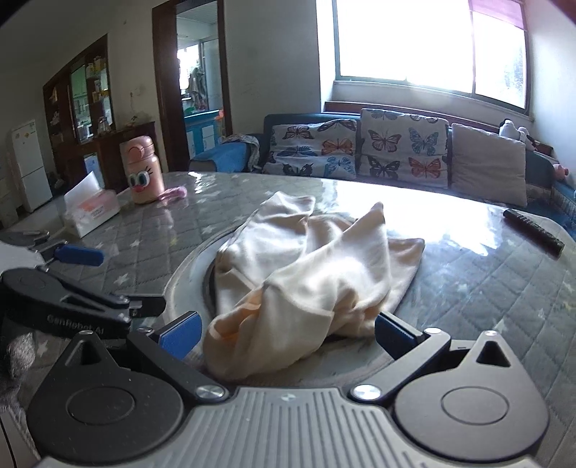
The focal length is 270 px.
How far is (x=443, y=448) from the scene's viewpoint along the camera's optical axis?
0.03 metres

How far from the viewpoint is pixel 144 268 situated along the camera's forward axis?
34.6 centimetres

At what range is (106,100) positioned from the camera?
2516mm

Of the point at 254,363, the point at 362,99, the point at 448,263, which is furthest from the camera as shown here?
the point at 362,99

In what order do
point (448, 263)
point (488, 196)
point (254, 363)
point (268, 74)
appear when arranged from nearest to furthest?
1. point (254, 363)
2. point (448, 263)
3. point (488, 196)
4. point (268, 74)

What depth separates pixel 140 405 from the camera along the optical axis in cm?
4.6

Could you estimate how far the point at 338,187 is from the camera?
0.57m

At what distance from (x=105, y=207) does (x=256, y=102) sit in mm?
1831

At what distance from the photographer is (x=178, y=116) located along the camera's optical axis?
7.955ft

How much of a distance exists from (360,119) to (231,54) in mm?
1213

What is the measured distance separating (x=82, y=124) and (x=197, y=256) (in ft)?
15.37

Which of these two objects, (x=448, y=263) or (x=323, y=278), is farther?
(x=448, y=263)

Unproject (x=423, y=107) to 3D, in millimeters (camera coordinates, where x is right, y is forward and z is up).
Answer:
(1255, 2005, 1316)

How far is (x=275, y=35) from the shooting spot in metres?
1.59

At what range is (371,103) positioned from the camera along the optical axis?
1.95 m

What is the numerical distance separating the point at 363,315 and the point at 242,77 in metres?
2.23

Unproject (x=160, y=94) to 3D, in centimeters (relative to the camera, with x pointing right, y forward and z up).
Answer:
(-127.4, 213.2, 154.6)

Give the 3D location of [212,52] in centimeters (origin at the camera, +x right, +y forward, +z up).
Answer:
(-120.7, 329.5, 315.3)

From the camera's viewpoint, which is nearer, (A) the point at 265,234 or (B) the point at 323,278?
(B) the point at 323,278

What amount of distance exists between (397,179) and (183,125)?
7.387 ft

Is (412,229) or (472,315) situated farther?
(412,229)

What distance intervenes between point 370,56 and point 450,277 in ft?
8.76

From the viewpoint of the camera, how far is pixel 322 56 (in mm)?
1665
